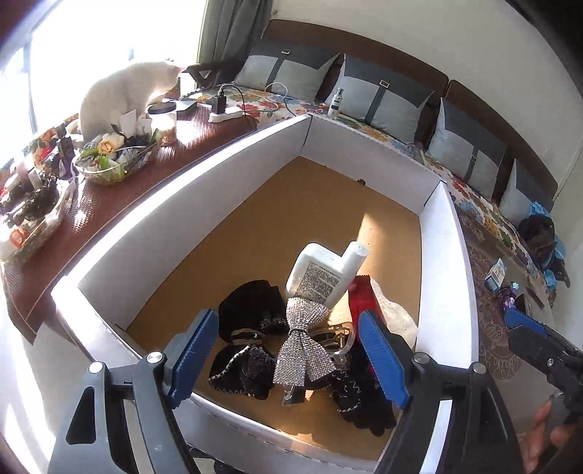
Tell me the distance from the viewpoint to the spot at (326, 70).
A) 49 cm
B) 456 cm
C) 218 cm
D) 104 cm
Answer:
D)
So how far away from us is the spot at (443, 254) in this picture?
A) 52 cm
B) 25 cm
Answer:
B)
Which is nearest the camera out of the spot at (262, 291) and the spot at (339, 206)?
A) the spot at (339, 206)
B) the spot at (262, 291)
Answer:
B)
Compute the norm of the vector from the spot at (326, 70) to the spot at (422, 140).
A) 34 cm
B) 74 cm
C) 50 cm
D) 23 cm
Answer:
B)
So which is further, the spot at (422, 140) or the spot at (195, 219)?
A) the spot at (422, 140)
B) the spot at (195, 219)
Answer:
A)
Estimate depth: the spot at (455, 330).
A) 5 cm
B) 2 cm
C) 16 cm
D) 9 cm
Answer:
C)
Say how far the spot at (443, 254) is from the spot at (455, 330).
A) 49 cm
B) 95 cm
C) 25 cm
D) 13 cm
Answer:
D)
